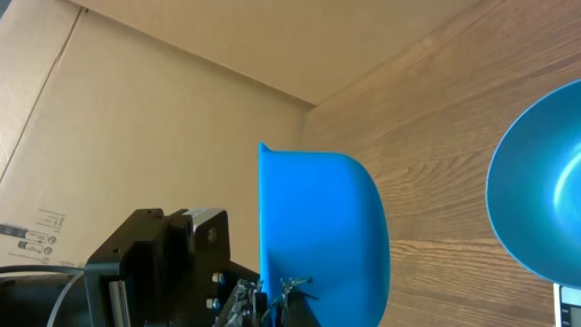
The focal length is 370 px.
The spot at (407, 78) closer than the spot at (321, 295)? No
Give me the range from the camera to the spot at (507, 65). 50.9 cm
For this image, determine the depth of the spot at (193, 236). 17.9 cm
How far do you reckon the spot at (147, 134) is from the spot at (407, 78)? 60.3 cm
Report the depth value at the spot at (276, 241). 9.6 cm
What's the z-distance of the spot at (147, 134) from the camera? 89.0 cm
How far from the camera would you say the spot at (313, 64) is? 84.7 cm
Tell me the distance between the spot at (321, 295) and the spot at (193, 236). 10.0 cm
